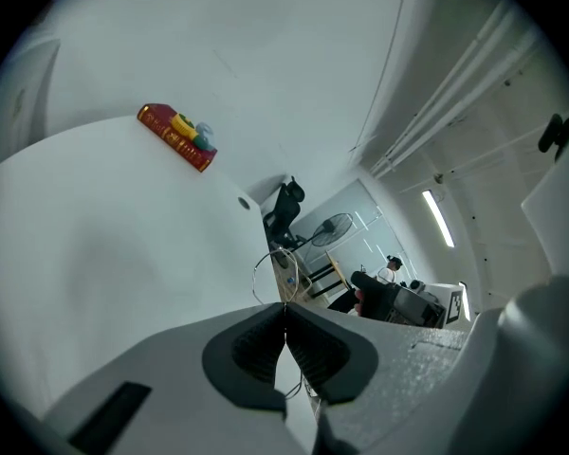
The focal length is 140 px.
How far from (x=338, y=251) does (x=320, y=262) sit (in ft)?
1.724

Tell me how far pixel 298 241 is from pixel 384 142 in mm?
3093

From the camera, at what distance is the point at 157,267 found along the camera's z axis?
16.6 centimetres

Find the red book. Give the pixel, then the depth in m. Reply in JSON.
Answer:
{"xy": [177, 138], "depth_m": 0.331}

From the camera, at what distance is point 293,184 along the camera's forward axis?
1.549 m

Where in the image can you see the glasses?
[272, 275]

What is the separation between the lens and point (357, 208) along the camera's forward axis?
3.284m

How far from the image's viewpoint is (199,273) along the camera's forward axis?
22.8cm

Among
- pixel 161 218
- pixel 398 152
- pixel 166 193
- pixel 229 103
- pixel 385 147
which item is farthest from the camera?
pixel 385 147

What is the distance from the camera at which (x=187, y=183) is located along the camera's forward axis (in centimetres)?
33.5

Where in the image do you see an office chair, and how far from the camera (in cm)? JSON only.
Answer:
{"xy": [284, 203], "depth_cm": 166.4}

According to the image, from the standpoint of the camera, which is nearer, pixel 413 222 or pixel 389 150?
pixel 389 150

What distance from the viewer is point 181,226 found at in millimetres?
250

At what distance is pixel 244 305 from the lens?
267mm

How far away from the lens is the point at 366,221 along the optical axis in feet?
10.559

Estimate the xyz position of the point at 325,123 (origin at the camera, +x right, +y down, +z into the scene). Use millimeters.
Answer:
(370, -941, 1105)

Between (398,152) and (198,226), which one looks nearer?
(198,226)

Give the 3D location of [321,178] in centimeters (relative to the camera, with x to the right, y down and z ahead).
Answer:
(68.2, -89.5, 249.4)

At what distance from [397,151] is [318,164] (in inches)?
59.40

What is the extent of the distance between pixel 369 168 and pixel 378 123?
1665 millimetres
